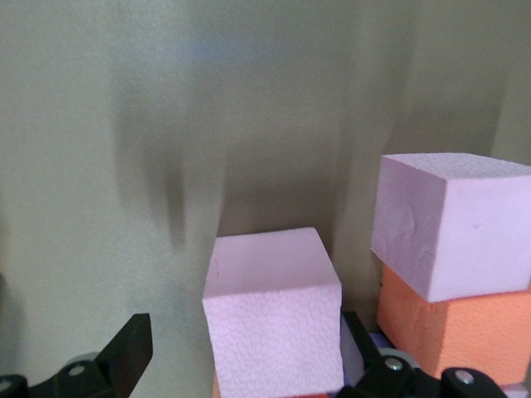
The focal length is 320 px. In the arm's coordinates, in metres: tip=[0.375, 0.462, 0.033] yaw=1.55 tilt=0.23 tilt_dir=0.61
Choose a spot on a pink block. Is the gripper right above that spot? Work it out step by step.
Pink block: at (274, 311)
Going straight down, the gripper lands at: (246, 317)
Error right in the picture ≈ 0.011 m
Error up in the picture ≈ 0.018 m
Picture right, in the arm's axes = (cos(yaw), sin(yaw)) = (cos(1.55), sin(1.55)) = (0.021, 1.000)
Picture up, in the arm's axes = (-sin(yaw), cos(yaw)) = (-1.000, 0.021)
Move = error right × picture right + error up × picture up = 0.011 × (0.021, 1.000) + 0.018 × (-1.000, 0.021) = (-0.018, 0.011) m
Goal = tip + move = (0.375, 0.462) + (-0.018, 0.011) = (0.357, 0.473) m
Length of the move = √((-0.018)² + 0.011²) = 0.021 m
Lined up (within 0.02 m)? 0.021 ≥ 0.02, so no
